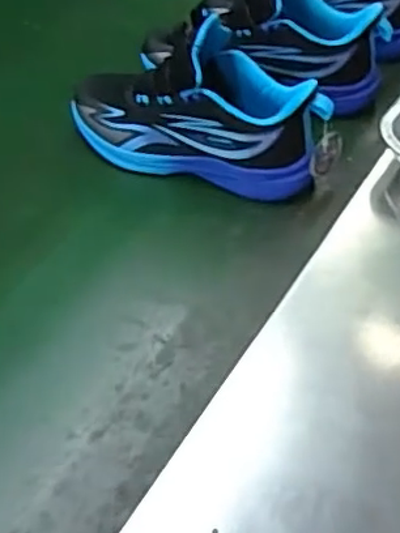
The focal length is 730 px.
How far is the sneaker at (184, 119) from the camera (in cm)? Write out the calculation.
Opposite edges: (71, 99), (316, 155)
Actual size across the view ≈ 24.8 cm
Apparent size = √((316 - 71)² + (155 - 99)²) = 251 px
Distance = focal length · actual size / apparent size = 730 · 24.8 / 251 = 72.1 cm
